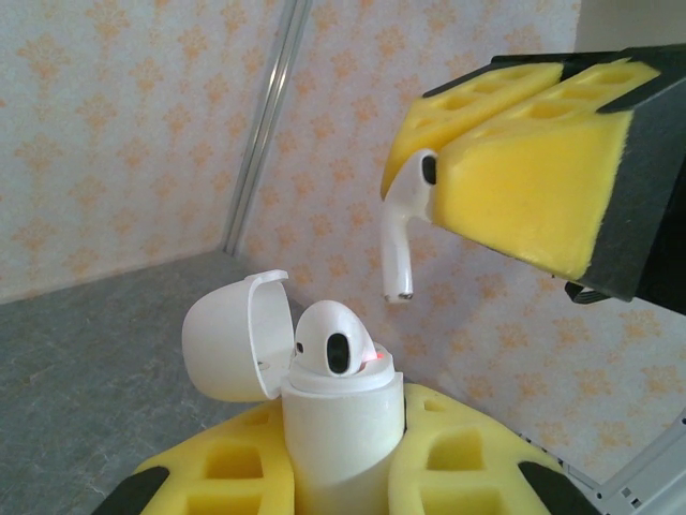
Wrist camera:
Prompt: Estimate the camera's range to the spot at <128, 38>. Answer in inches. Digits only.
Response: 23.0

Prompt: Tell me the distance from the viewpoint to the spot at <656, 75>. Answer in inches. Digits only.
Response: 3.5

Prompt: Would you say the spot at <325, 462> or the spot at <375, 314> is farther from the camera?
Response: spot at <375, 314>

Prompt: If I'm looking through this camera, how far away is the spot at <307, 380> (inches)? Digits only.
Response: 2.5

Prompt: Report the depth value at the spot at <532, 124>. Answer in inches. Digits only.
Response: 3.3

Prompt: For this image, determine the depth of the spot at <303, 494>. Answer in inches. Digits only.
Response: 2.6

